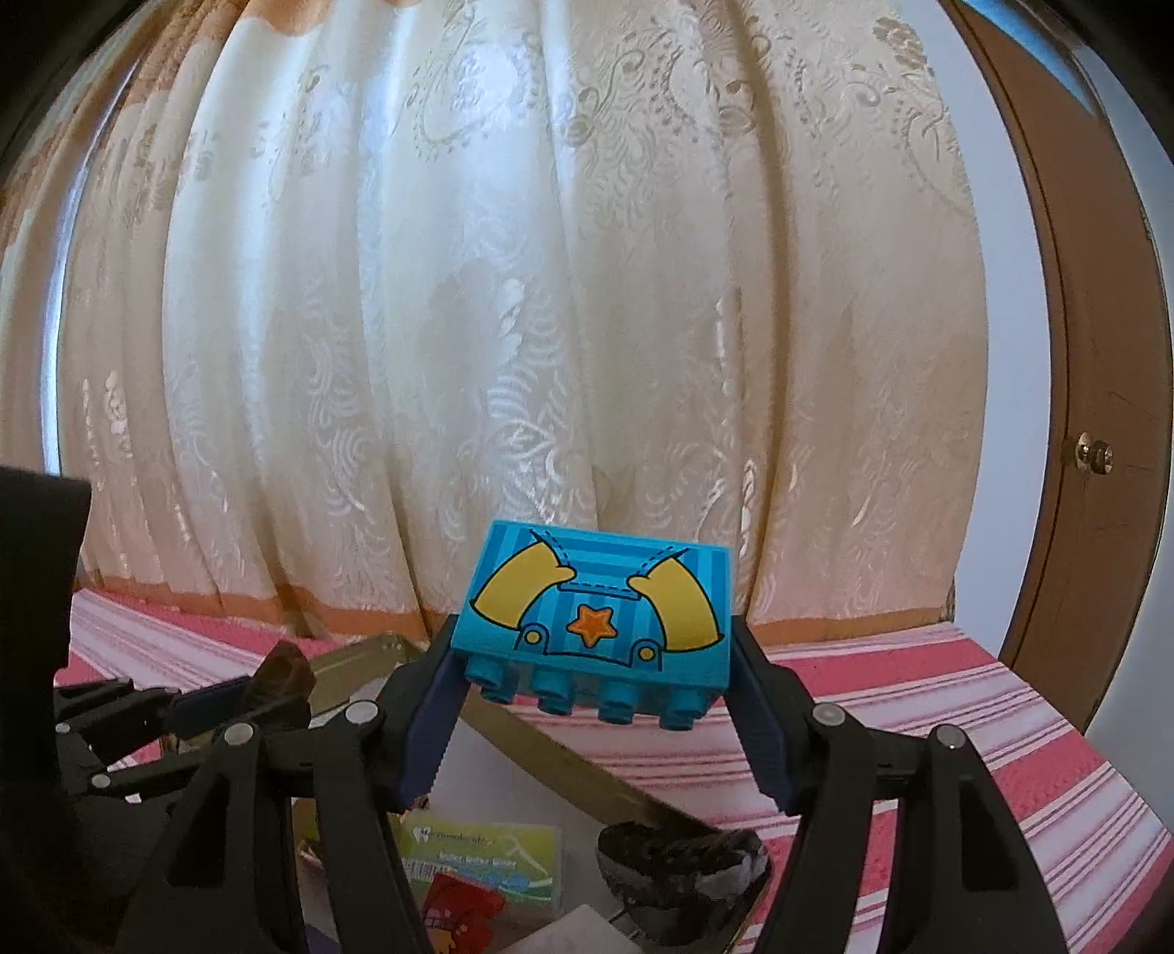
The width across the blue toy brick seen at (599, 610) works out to 1.7 inches.
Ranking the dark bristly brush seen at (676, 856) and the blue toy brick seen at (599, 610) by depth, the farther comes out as the dark bristly brush.
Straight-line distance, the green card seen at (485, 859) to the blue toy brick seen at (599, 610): 5.7 inches.
